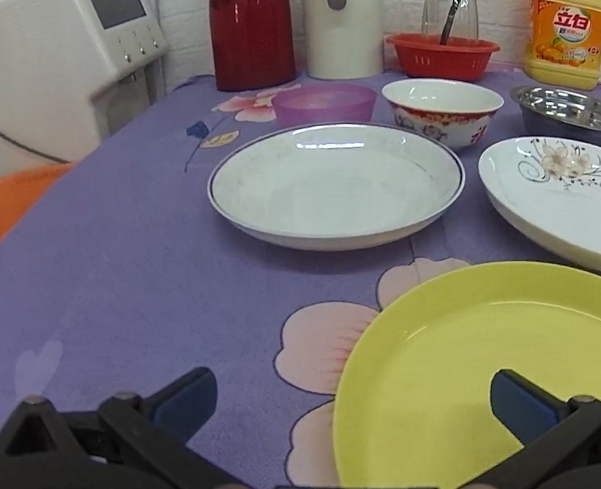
**Question:** How far is it from the white appliance located at (56, 58) over to the white thermos located at (341, 7)?
**Answer:** 461 millimetres

**Question:** How far is it from the blue-rimmed white plate located at (337, 188) over to the yellow detergent bottle located at (568, 25)?
**Answer:** 584 millimetres

**Question:** How far is it from the flower-painted white plate located at (594, 205) over to the point at (287, 54)?
**Answer:** 530 millimetres

**Question:** How far is it from the red basket located at (441, 54) over to the red thermos located at (248, 0)?
**Answer:** 305 millimetres

